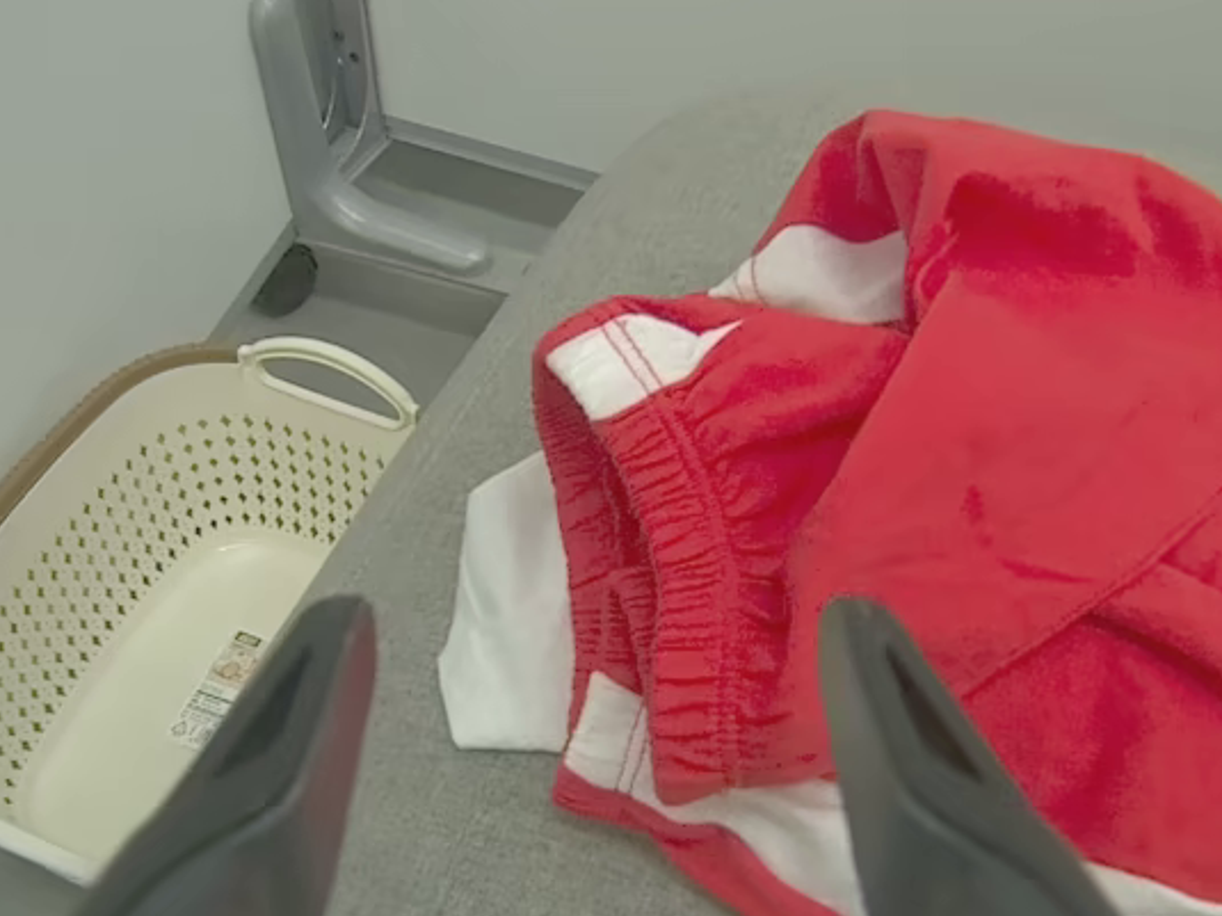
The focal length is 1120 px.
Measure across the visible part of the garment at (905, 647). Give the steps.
Physical size ≈ 20.9 cm
Opposite edges: (745, 913), (1188, 182)
Size in pixels = √((1188 - 745)² + (913 - 182)²) = 855 px
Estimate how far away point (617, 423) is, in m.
0.25
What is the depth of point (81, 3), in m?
0.56
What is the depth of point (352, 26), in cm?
84.9
